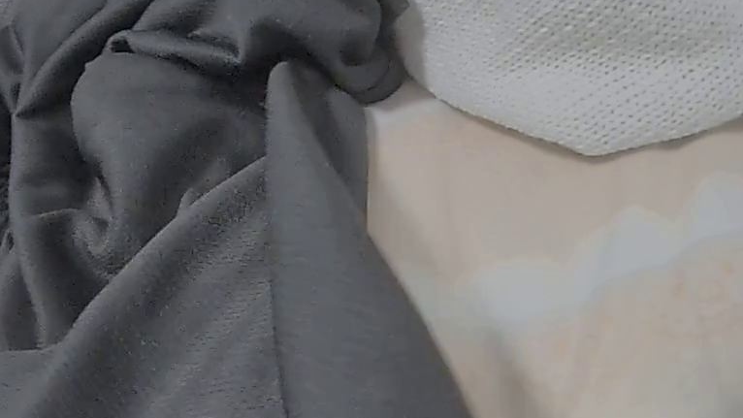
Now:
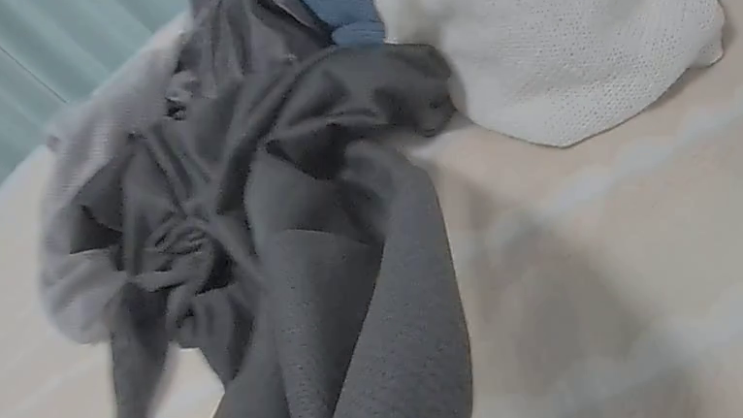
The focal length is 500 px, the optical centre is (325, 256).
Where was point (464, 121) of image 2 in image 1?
[417, 91]
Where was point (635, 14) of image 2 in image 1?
out of view
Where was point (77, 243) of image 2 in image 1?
out of view
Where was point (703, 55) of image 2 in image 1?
out of view
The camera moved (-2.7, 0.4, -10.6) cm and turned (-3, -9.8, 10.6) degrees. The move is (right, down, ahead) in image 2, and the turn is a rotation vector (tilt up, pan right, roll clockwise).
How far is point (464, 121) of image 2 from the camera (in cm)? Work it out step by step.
In image 1: (417, 91)
Lens distortion: small
Corrected for the turn = (417, 91) rotated by (3, 9.8, -10.6) degrees = (474, 30)
Parallax in y = 30 - 121 = -91 px
Pixels from centre = 30 - 256 = -226 px
Depth = (focal length * move down - pixels from centre * move ahead) / parallax = (500 * 0.4 - (-226) * (-10.6)) / (-91) = (200 - 2395.6) / (-91) = -2195.6 / (-91) = 24.1 cm
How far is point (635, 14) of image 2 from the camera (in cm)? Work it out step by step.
In image 1: out of view, so can't triangulate
Depth by eye ≈ 17.2 cm
